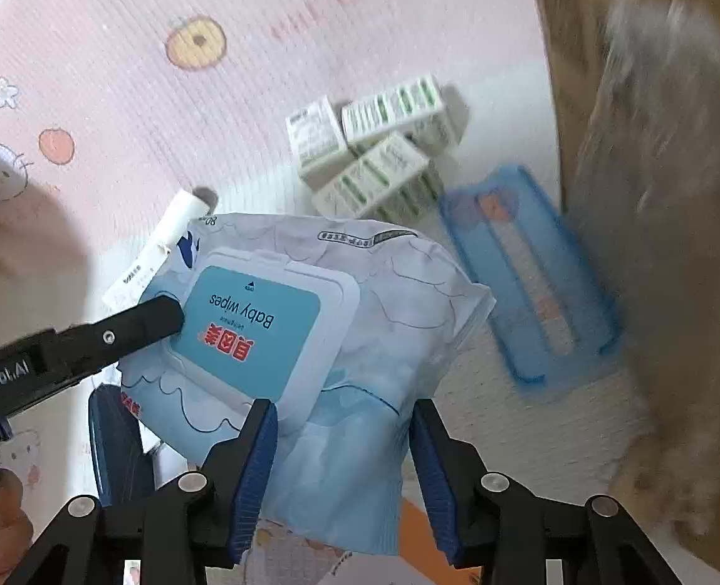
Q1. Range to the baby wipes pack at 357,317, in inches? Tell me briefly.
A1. Approximately 4.5 inches.

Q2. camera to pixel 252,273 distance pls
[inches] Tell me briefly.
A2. Around 5.3 inches.

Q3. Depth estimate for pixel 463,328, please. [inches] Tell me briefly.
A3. I'd say 4.6 inches.

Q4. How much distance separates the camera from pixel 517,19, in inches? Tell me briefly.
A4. I'd estimate 11.3 inches.

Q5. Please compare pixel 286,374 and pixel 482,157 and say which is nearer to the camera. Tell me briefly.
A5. pixel 286,374

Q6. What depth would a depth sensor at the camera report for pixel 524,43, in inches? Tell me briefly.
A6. Roughly 11.9 inches.

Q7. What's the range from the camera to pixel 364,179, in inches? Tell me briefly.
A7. It's 10.6 inches away.

